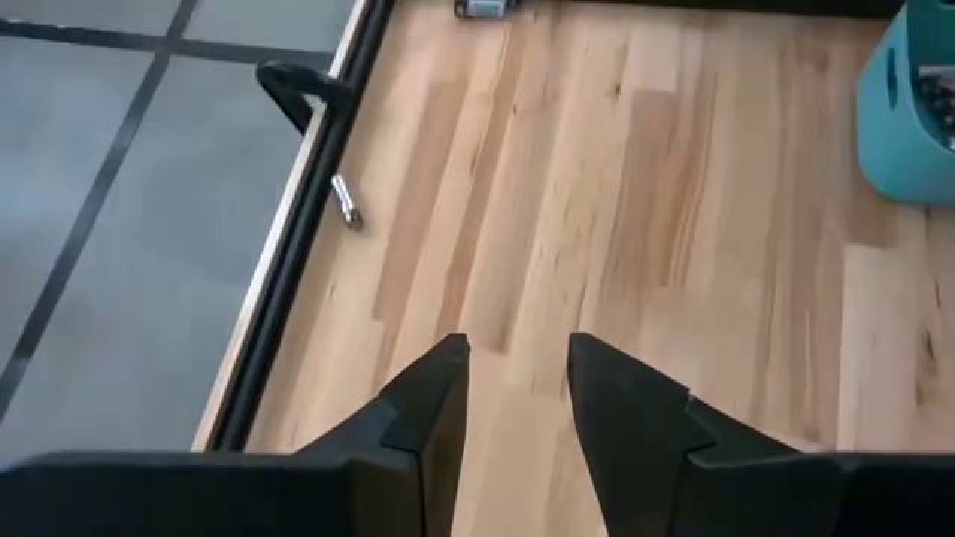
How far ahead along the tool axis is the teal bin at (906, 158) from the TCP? 22.0 cm.
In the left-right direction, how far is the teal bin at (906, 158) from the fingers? Right by 26.4 cm.
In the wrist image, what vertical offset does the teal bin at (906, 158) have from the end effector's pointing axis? Up by 1.9 cm.
